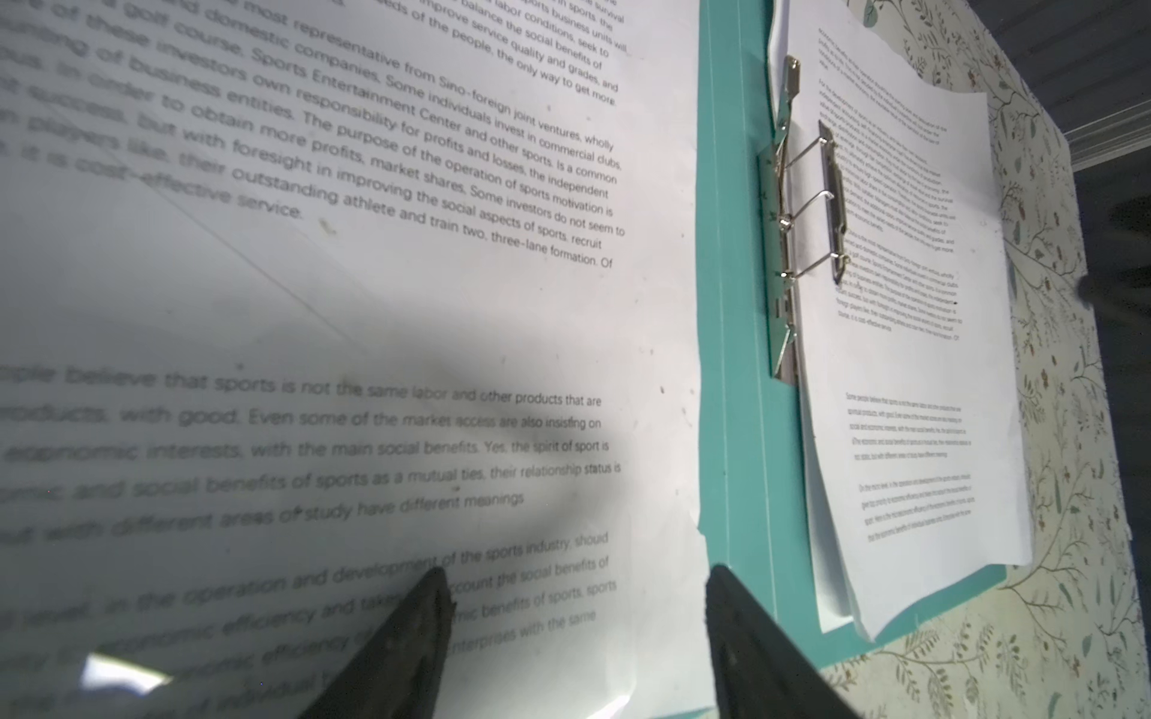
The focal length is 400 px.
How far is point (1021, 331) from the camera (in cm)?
33.8
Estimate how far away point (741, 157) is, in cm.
17.3
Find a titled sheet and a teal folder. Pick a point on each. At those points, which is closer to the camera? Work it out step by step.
Titled sheet: pixel (905, 335), depth ≈ 22.6 cm
Teal folder: pixel (753, 513), depth ≈ 15.0 cm
Comparison: 15.0 < 22.6
Closer to the camera: teal folder
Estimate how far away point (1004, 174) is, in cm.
36.7
